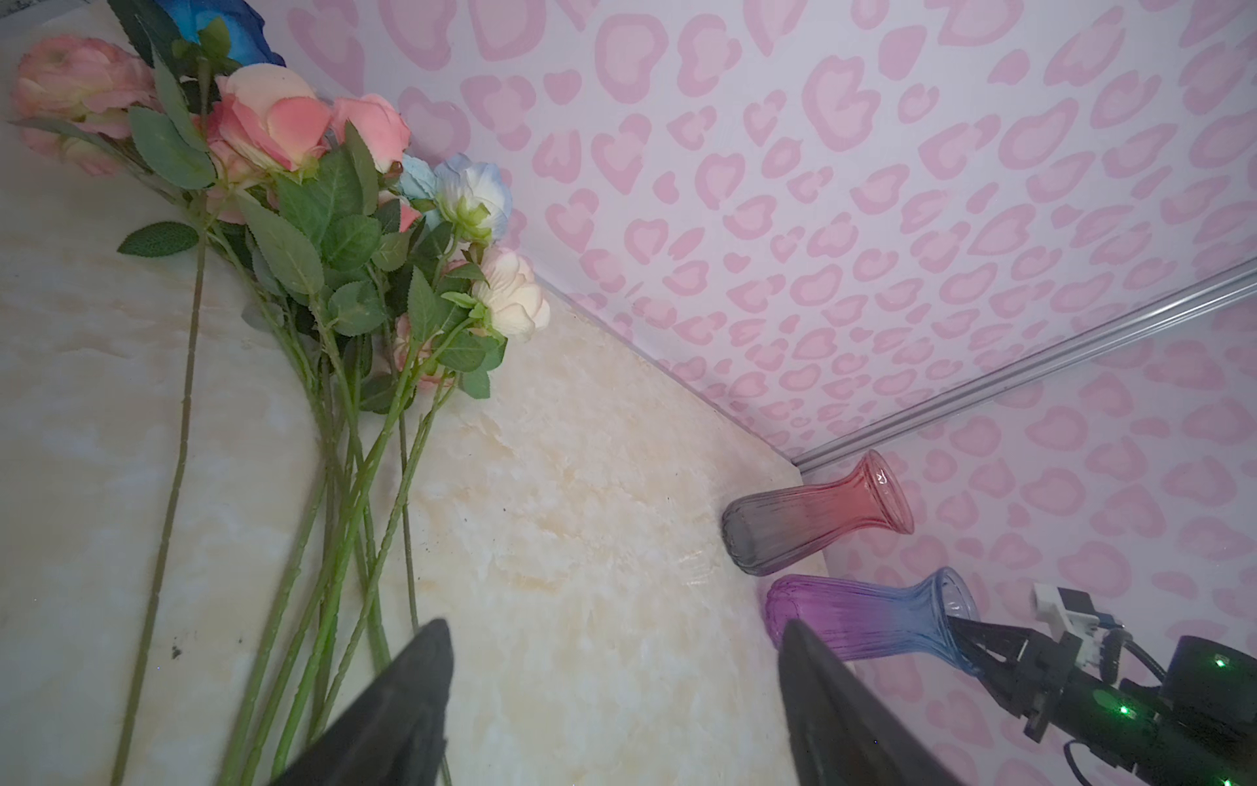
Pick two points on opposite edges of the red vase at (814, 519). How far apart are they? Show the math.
Real size ≈ 22.8 cm
Endpoints: (728, 551), (899, 488)
Size in the image = sqrt((899 - 728)^2 + (551 - 488)^2) = 182 px
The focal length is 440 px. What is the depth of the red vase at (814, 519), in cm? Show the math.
Distance from the camera = focal length * real size / size in the image = 440 * 22.8 / 182 = 55.1 cm
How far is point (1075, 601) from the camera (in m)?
0.470
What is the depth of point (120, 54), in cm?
26.0
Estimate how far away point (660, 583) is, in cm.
49.2
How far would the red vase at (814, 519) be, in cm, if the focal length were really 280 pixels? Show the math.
Distance from the camera = focal length * real size / size in the image = 280 * 22.8 / 182 = 35.1 cm
